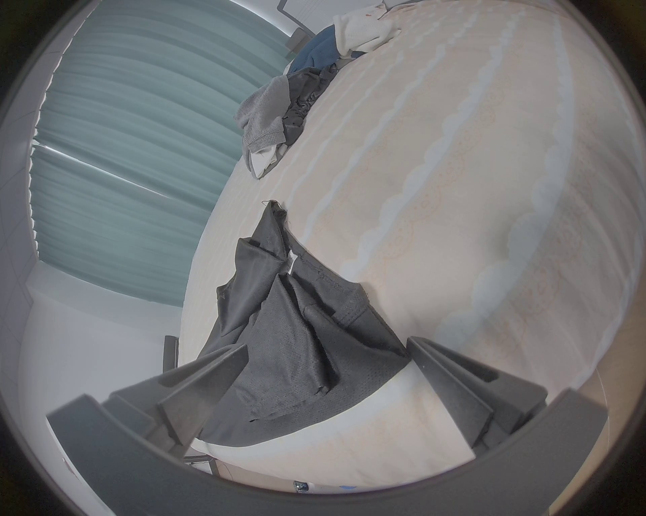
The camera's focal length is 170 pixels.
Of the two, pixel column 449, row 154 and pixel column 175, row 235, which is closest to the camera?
Pixel column 449, row 154.
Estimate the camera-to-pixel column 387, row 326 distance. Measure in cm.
9.4 cm.
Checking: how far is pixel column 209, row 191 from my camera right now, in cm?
139.7 cm.
